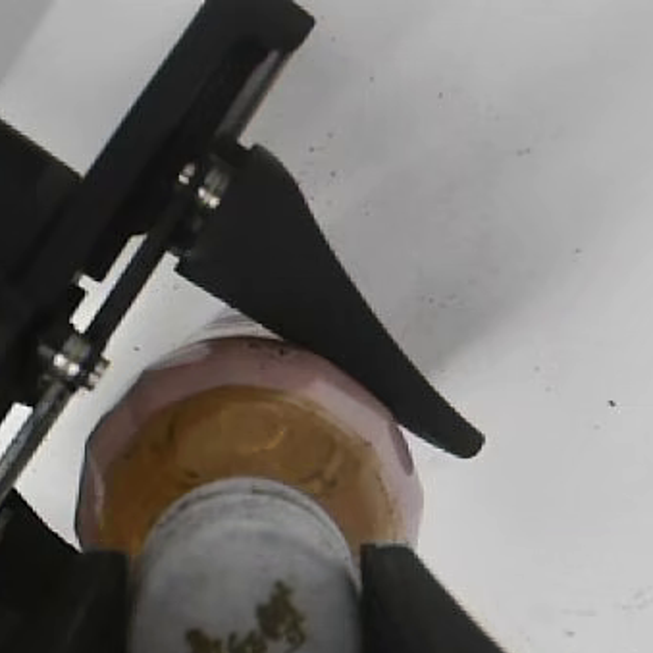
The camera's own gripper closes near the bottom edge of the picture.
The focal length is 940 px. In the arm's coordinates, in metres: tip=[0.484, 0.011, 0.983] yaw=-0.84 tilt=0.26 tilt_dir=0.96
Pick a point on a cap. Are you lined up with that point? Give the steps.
Cap: at (243, 636)
Where the gripper would land: (247, 625)
Error right in the image ≈ 0.001 m
Error up in the image ≈ 0.004 m
Image right, in the arm's axes = (cos(yaw), sin(yaw)) = (cos(-0.84), sin(-0.84)) = (0.667, -0.745)
Image up, in the arm's axes = (-sin(yaw), cos(yaw)) = (0.745, 0.667)
Move = error right × image right + error up × image up = 0.001 × (0.667, -0.745) + 0.004 × (0.745, 0.667) = (0.004, 0.002) m
Goal = tip + move = (0.484, 0.011) + (0.004, 0.002) = (0.488, 0.013) m
Length of the move = √(0.004² + 0.002²) = 0.004 m
Lined up (within 0.02 m)? 0.004 < 0.02, so yes
